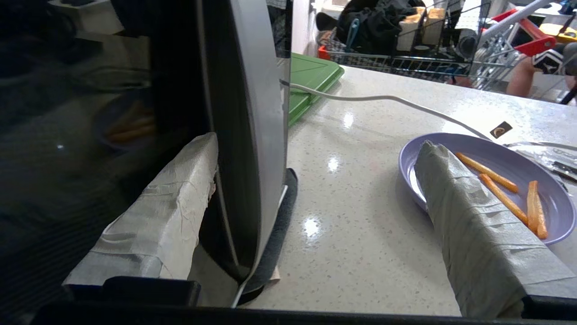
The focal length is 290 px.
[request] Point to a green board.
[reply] (x=311, y=76)
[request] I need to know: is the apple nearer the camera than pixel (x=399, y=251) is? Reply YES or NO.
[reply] Apple not found.
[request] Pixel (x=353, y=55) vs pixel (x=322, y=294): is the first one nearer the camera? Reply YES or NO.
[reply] NO.
